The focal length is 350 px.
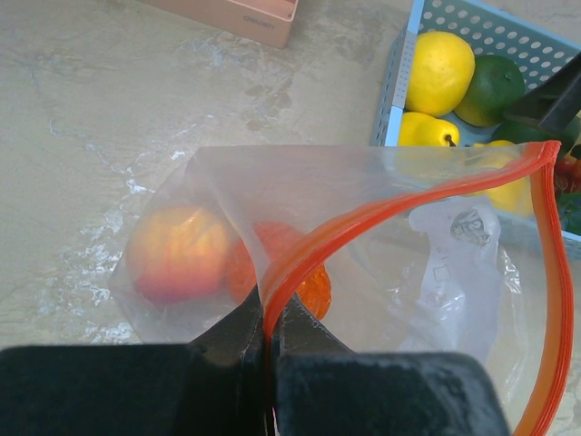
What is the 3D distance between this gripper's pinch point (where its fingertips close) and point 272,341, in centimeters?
6.7

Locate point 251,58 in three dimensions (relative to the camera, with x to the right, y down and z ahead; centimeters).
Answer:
(-4.6, -17.1, 37.1)

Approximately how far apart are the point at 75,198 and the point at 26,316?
0.10 metres

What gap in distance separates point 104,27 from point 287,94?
0.19 m

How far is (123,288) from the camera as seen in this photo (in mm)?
301

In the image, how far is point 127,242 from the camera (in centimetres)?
31.0

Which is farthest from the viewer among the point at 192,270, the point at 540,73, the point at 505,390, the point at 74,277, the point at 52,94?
the point at 540,73

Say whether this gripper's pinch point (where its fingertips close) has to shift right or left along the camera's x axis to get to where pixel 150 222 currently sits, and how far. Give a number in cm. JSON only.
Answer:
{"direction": "left", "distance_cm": 11.7}

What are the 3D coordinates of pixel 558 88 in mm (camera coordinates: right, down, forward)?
(212, -106, 280)

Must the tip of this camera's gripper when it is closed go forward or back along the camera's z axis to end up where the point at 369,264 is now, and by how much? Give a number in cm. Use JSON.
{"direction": "forward", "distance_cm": 19.9}

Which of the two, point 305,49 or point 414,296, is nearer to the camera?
point 414,296

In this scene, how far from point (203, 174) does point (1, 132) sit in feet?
0.58

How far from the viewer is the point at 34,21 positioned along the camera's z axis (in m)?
0.33

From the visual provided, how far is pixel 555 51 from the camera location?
0.37 m

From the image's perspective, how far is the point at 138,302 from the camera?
0.30m

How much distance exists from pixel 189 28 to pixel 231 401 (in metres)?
0.40

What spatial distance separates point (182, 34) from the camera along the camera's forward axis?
0.36m

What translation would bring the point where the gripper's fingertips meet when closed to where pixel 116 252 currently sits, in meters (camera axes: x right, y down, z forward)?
(-0.148, 0.002, 0.159)

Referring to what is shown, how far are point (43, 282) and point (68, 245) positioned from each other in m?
0.04

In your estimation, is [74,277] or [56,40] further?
[56,40]

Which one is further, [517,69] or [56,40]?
[517,69]

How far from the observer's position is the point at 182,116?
0.34 metres

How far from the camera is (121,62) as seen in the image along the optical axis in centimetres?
33.9

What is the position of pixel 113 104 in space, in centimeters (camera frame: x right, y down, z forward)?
(-17.2, -11.0, 33.0)

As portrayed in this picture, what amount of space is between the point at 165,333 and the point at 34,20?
31.7 centimetres

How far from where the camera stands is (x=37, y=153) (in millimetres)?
308

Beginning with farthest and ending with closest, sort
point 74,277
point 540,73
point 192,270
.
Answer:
point 540,73 → point 74,277 → point 192,270
